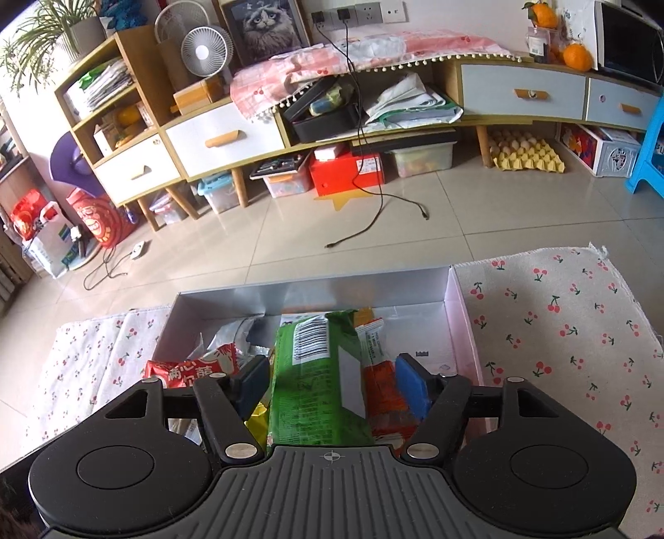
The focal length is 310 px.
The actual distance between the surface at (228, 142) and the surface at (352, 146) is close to 37.9 centimetres.
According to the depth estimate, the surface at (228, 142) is 83.6 centimetres from the camera.
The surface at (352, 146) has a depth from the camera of 86.7 centimetres.
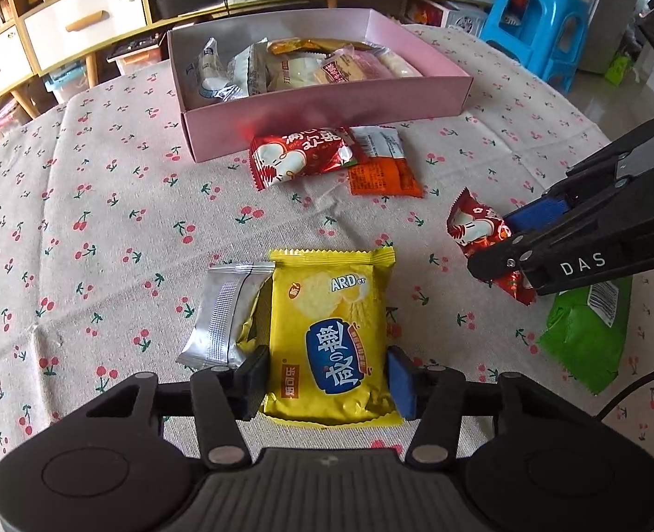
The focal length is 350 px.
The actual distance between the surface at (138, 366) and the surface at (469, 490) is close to 16.4 centimetres.
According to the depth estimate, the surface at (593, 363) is 13.8 centimetres from the camera.
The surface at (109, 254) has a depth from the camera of 18.7 centimetres.
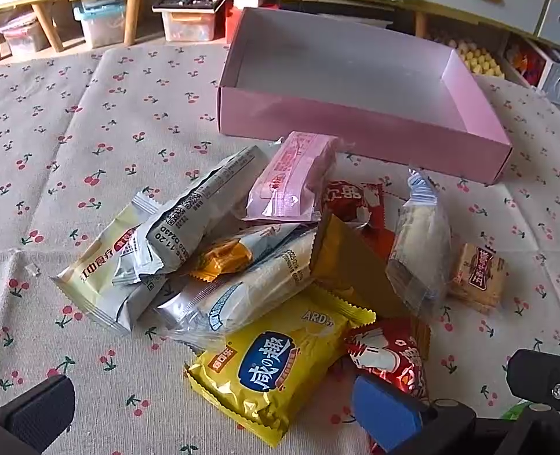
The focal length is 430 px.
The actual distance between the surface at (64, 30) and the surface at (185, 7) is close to 41.0 centimetres.
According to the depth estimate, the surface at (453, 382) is 22.9 centimetres from the camera.
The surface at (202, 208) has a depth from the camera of 23.6 centimetres.
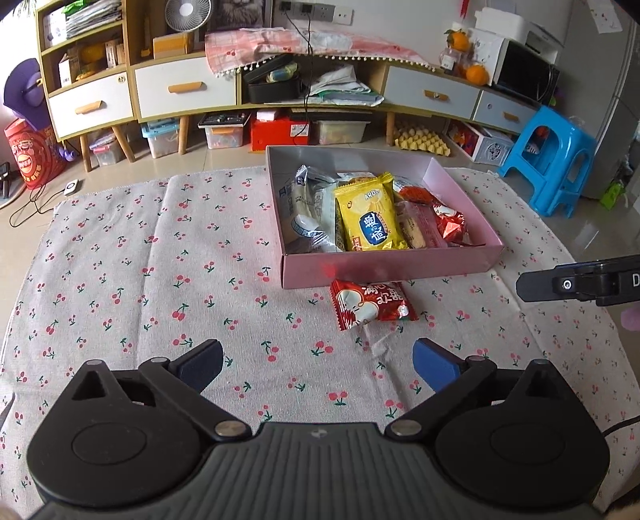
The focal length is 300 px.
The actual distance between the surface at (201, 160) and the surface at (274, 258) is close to 90.0 centimetres.
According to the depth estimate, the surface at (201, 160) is 99.8 centimetres from the camera.
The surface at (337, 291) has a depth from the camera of 25.3 centimetres.
